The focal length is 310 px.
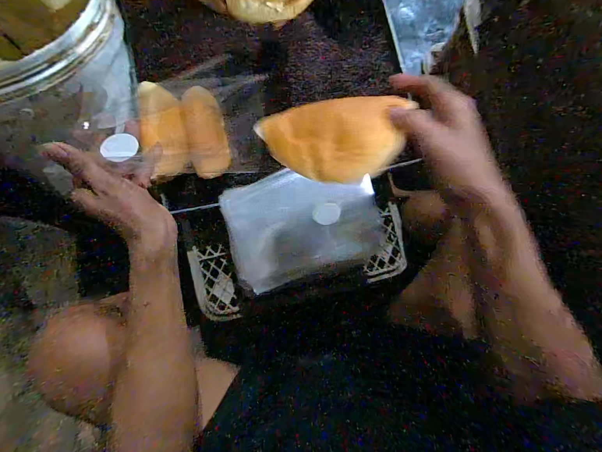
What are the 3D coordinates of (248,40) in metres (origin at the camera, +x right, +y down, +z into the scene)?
(-0.091, -0.319, 0.532)

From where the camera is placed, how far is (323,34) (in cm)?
53.1

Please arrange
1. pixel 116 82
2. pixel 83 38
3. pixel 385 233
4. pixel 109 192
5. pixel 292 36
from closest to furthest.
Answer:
pixel 109 192, pixel 83 38, pixel 116 82, pixel 292 36, pixel 385 233

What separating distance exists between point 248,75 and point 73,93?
258mm

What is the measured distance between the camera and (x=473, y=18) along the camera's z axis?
0.46 meters

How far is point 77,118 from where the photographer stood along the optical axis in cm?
42.7

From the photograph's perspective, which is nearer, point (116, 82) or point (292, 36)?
point (116, 82)

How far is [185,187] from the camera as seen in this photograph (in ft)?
1.67

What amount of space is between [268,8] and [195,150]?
8.95 inches

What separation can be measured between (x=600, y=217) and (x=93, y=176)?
51.3 cm

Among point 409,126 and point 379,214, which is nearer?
point 409,126

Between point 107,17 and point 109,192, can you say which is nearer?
point 109,192

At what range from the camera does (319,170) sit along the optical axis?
12.34 inches

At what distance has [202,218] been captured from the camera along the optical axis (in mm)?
558

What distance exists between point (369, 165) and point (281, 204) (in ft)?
0.73

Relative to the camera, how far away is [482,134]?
279 millimetres

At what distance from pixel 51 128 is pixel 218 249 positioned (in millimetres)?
293

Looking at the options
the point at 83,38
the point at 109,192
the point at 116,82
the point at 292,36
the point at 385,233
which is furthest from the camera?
the point at 385,233

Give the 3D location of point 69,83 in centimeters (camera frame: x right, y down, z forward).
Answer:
(-30.5, -18.7, 40.8)

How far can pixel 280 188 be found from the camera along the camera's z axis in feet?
1.63

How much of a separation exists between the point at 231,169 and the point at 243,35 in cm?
23.5

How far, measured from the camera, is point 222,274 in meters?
0.56

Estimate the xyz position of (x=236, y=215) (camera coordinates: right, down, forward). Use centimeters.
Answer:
(-10.2, -1.7, 48.6)
